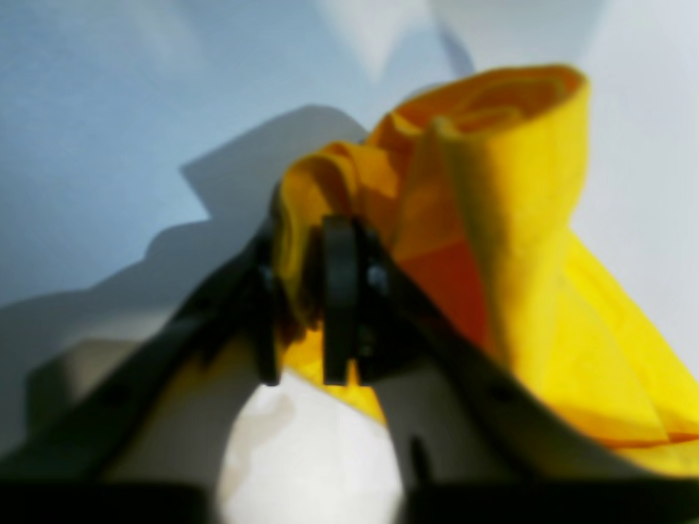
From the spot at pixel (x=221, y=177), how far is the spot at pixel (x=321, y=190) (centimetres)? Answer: 3.1 cm
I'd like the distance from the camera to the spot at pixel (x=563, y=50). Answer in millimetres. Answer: 197 mm
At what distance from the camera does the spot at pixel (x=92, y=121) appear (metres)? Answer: 0.100 m
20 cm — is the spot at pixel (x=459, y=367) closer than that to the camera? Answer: Yep
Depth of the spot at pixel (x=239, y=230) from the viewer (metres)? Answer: 0.122 m
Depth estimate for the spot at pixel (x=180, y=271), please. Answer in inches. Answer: 4.5 in
